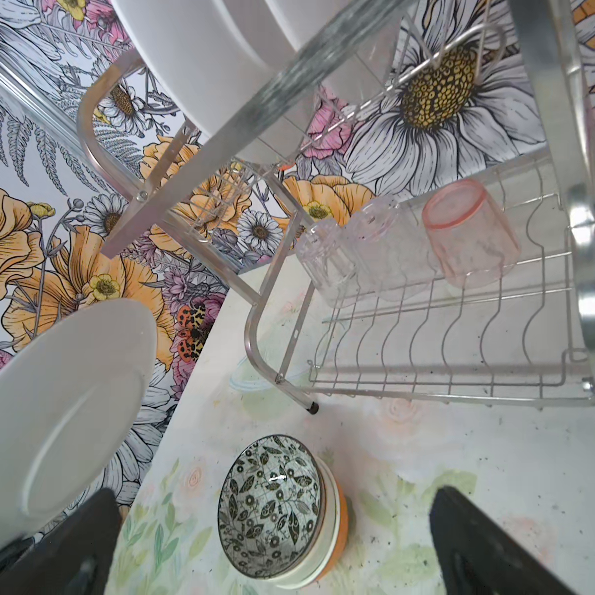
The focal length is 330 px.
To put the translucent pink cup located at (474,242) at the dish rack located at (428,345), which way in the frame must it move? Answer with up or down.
down

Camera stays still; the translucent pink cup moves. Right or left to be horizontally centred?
left

